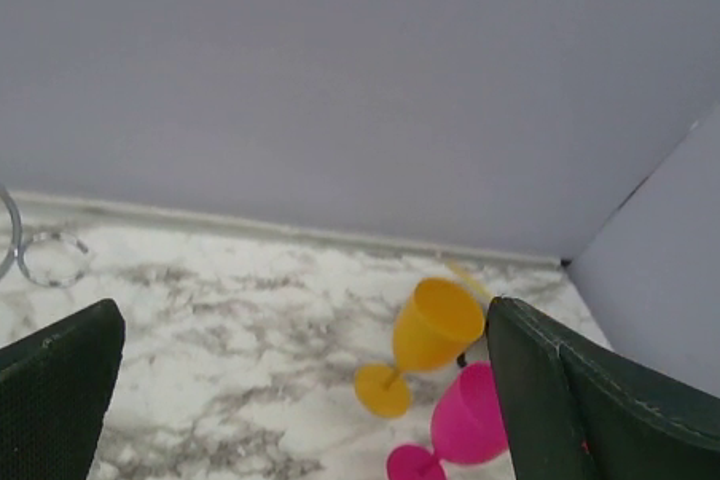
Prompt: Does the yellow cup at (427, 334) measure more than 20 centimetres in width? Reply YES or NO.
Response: NO

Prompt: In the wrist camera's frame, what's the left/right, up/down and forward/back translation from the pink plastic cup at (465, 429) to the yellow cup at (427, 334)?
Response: left by 2.6 centimetres, up by 7.8 centimetres and forward by 6.1 centimetres

